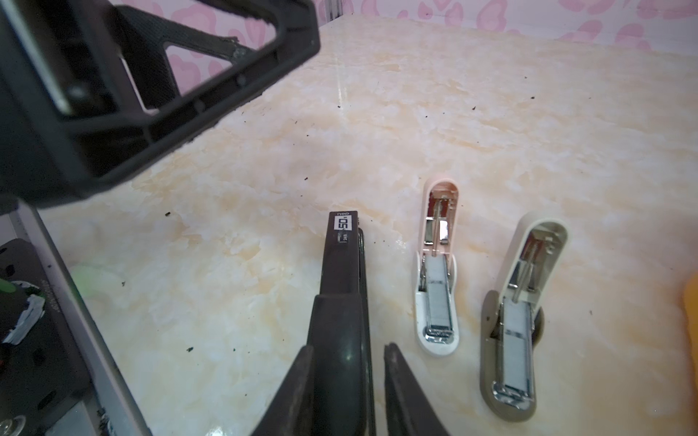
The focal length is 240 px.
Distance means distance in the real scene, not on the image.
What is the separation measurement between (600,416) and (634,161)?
24.3 centimetres

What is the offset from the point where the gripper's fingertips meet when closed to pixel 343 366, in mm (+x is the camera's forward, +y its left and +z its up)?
(4, 0, -5)

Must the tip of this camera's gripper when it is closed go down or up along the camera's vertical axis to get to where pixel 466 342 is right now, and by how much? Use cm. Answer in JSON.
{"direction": "down", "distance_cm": 2.8}

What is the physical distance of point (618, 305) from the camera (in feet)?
0.559

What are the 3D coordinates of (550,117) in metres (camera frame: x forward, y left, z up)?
(0.301, -0.251, 0.116)

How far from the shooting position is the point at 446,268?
17.4cm

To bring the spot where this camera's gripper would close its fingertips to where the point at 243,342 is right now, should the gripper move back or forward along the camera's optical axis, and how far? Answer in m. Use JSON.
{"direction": "forward", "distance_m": 0.084}

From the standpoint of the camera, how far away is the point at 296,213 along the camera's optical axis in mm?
246

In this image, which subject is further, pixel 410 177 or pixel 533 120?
pixel 533 120

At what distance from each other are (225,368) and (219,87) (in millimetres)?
172

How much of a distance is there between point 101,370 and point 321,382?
7.52 inches

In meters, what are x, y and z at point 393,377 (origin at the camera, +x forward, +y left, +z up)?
(0.074, -0.014, -0.045)

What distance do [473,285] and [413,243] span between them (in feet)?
0.180

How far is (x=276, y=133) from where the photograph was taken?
333 millimetres

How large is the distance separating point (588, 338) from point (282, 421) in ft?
0.665

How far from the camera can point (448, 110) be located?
1.084 ft

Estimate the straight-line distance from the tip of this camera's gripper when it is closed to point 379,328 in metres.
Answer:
0.088

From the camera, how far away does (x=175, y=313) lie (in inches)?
7.72

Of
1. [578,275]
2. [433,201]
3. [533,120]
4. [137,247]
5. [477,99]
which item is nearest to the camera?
[433,201]

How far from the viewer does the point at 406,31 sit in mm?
519

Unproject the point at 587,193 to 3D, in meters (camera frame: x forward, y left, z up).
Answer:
(0.229, -0.226, 0.022)

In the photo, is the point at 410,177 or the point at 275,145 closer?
the point at 410,177

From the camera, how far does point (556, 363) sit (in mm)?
154

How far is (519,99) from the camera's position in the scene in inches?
13.03

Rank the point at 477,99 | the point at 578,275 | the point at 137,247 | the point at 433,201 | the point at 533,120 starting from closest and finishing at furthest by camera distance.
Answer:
the point at 433,201 → the point at 578,275 → the point at 137,247 → the point at 533,120 → the point at 477,99

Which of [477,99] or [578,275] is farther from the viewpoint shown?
[477,99]

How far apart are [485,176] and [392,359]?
0.754 feet
